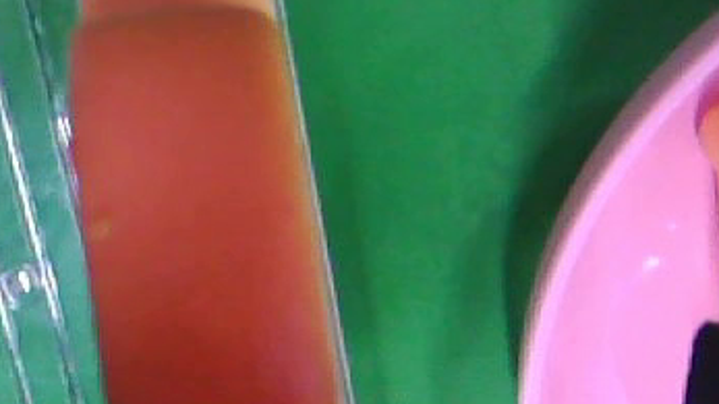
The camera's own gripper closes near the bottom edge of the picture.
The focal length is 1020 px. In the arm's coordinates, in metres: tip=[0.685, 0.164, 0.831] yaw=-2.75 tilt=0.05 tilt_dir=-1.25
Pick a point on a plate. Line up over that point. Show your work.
Plate: at (630, 282)
Spot straight below the gripper: (264, 137)
Gap right in the picture ≈ 0.078 m
Gap up in the picture ≈ -0.028 m
Picture right, in the arm's axes = (cos(yaw), sin(yaw)) = (cos(-2.75), sin(-2.75)) = (-0.924, -0.382)
Picture up, in the arm's axes = (-sin(yaw), cos(yaw)) = (0.382, -0.924)
Move = gap right × picture right + gap up × picture up = 0.078 × (-0.924, -0.382) + (-0.028) × (0.382, -0.924) = (-0.083, -0.004) m
Target = tip + move = (0.685, 0.164) + (-0.083, -0.004) = (0.602, 0.160) m
Length of the move = √((-0.083)² + (-0.004)²) = 0.083 m
Lined up before moving (within 0.02 m)? 0.083 ≥ 0.02, so no
